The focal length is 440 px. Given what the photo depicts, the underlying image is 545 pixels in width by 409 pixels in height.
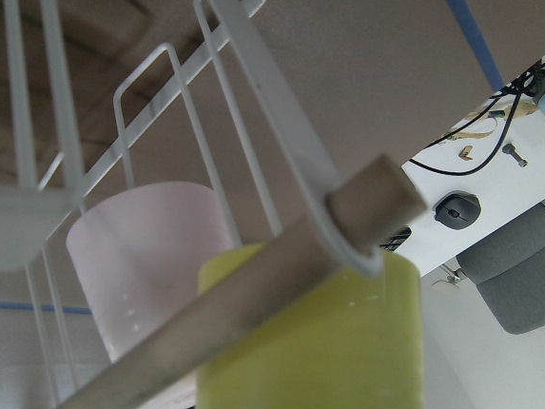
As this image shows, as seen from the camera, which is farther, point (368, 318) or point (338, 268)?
point (368, 318)

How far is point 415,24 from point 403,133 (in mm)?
111

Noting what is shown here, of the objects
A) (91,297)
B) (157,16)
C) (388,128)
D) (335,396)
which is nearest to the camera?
(335,396)

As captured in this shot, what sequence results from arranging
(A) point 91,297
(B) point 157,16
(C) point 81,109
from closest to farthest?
(A) point 91,297
(B) point 157,16
(C) point 81,109

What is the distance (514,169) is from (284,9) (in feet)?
2.209

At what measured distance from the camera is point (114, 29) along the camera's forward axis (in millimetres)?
211

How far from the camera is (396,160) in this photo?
0.407 m

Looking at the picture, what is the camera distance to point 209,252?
186 mm

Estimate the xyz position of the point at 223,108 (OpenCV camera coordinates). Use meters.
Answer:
(-0.032, -0.061, 0.280)

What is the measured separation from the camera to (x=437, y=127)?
38.7 centimetres

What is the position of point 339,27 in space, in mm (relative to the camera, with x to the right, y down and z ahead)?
(40, -106, 264)

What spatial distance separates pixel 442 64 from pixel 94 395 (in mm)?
312

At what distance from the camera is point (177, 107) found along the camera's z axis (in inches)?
10.43

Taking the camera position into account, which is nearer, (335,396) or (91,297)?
(335,396)

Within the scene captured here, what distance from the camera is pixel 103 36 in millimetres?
212

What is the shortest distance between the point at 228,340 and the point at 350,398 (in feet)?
0.118

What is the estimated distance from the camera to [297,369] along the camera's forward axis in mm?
108

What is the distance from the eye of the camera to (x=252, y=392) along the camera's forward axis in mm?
110

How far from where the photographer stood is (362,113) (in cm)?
33.6

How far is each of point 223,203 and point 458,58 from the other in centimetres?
22.4

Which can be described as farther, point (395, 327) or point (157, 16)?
point (157, 16)

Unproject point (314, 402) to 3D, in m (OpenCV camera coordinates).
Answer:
(0.010, 0.048, 0.107)

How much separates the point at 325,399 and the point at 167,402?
9.1 cm
